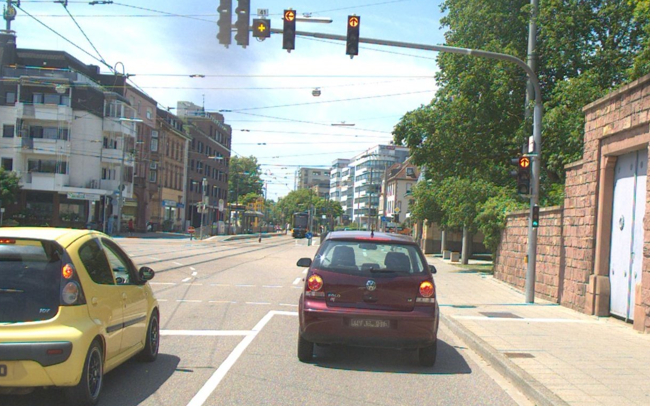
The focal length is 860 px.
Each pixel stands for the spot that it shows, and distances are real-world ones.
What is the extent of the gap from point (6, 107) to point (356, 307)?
2871 inches

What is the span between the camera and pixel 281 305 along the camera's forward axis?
52.8 ft

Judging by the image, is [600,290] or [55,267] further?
[600,290]

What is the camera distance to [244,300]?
1701cm

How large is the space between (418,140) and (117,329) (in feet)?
84.3

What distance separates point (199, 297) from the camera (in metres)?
17.6

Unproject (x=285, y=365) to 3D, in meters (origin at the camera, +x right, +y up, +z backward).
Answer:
(-0.42, -1.67, -9.24)

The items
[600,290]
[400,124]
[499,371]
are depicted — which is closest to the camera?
[499,371]

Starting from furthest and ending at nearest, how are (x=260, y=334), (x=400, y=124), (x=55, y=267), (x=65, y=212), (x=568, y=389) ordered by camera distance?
(x=65, y=212) → (x=400, y=124) → (x=260, y=334) → (x=568, y=389) → (x=55, y=267)

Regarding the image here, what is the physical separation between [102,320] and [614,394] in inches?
178

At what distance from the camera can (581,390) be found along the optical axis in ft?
25.2

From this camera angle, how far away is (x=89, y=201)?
77976mm

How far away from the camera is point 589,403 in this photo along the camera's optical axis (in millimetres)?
6998

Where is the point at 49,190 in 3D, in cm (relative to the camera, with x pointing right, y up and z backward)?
(-2327, 99, -7417)

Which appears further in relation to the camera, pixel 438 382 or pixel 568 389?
pixel 438 382

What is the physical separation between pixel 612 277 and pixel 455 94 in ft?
48.9

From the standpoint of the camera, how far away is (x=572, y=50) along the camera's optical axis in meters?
31.6

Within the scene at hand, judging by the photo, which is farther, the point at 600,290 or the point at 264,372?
the point at 600,290

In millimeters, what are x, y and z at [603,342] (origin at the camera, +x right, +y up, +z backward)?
(3705, -1775, -11194)

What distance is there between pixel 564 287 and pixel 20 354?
13842 mm

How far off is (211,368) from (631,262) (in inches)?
340

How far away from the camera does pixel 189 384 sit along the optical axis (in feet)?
26.9

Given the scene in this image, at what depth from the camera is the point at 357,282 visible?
9428mm
